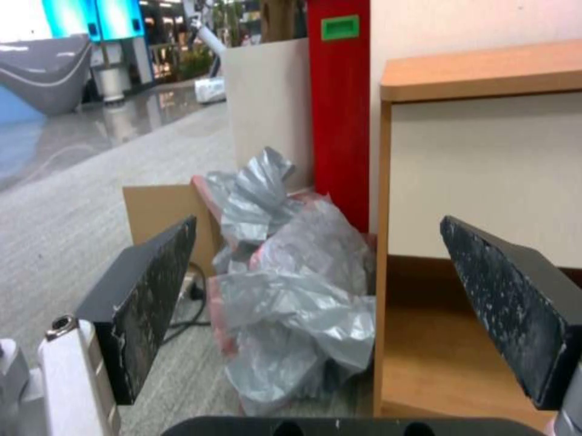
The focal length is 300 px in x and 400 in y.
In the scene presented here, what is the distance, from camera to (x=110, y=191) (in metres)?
1.598

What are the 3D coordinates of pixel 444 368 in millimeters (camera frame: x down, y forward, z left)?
(193, 498, -257)

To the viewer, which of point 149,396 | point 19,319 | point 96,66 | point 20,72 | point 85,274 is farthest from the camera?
point 96,66

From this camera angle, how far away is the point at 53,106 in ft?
13.283

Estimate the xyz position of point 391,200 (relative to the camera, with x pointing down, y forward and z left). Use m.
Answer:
(-0.016, 0.366, -0.123)

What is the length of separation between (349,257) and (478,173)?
0.261 m

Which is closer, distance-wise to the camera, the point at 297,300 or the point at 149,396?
the point at 297,300

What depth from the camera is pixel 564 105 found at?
0.914 feet

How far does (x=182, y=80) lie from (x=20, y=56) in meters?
2.233

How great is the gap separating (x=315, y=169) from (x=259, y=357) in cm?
46.6

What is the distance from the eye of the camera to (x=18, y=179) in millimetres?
1907

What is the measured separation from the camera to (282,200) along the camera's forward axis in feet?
2.650

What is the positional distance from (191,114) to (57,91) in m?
2.318

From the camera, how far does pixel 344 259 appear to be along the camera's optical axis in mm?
541

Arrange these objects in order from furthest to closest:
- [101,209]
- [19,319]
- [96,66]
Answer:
[96,66]
[101,209]
[19,319]

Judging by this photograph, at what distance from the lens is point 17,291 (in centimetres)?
94.7

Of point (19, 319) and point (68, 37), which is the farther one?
point (68, 37)

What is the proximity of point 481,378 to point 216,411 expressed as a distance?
1.540ft

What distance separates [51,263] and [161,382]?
757 mm

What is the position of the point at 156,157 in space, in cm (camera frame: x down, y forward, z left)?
(-30.9, 205.2, 93.9)

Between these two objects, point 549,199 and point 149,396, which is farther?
point 149,396

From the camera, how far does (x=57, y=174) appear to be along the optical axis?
1924mm

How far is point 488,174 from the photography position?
320 millimetres
